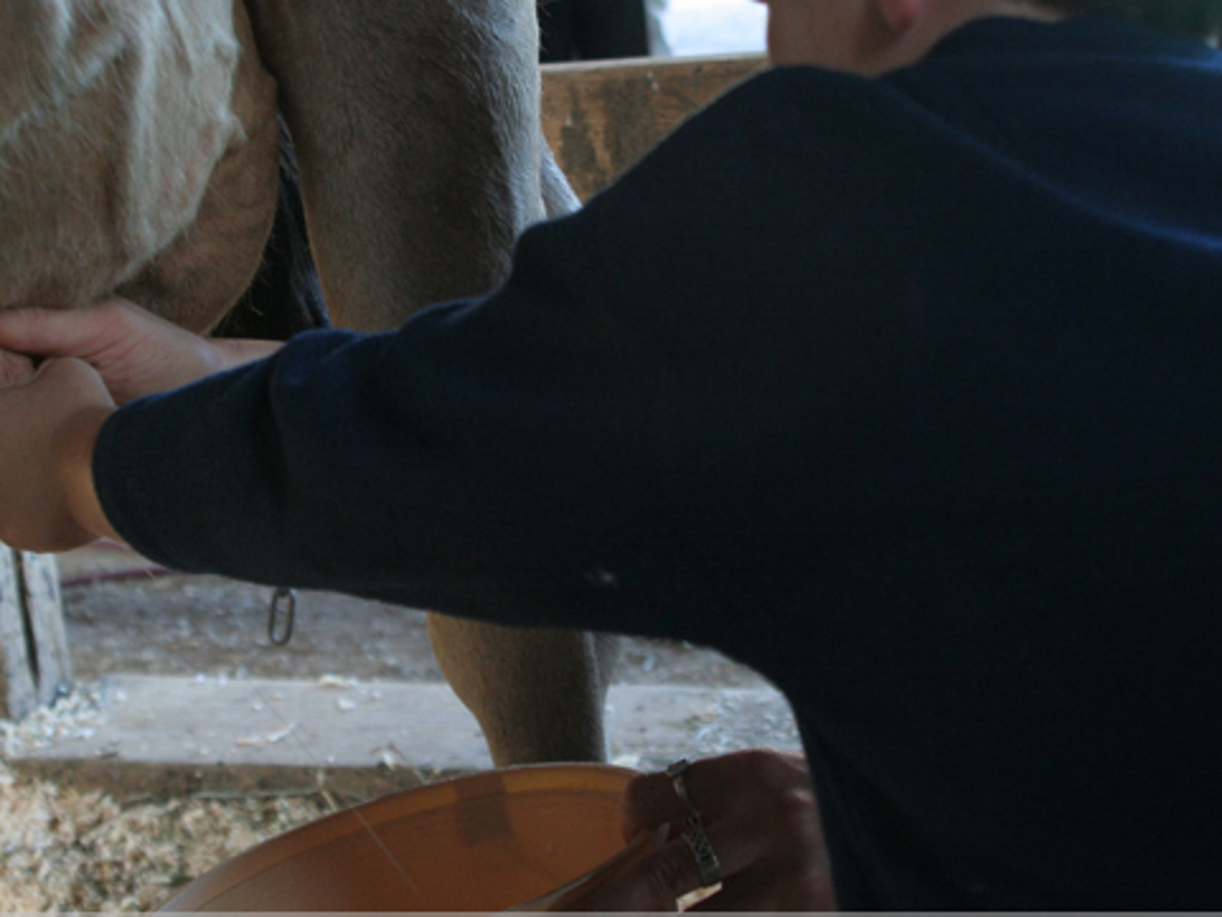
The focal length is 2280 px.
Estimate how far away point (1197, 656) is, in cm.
100.2
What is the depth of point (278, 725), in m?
2.518
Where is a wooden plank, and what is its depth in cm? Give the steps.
Position in the image: (626, 107)
Opposite edges: (547, 140), (760, 57)
Size in the image = √((760 - 547)² + (140 - 57)²) = 229 px
True size ≈ 21.7 cm
Depth = focal length · true size / size in the image = 2280 · 21.7 / 229 = 216.1 cm
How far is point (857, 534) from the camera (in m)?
1.013
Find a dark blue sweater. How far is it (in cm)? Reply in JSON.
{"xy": [877, 455], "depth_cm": 100.6}
